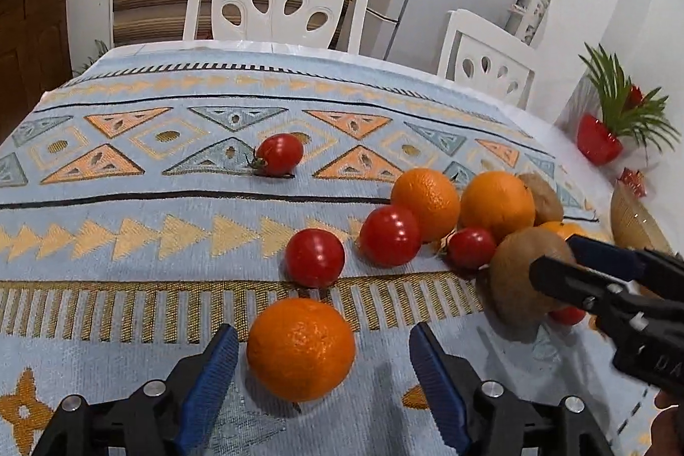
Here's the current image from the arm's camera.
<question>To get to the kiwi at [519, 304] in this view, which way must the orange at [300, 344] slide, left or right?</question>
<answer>right</answer>
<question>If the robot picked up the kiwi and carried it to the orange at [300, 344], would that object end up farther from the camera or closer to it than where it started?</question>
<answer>closer</answer>
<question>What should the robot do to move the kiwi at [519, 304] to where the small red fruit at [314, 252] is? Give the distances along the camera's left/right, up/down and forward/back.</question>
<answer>4.6 in to the left, 1.2 in up, 0.4 in back</answer>
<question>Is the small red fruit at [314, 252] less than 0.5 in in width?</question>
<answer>no</answer>
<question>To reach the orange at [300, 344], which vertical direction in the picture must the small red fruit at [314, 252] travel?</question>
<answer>down</answer>
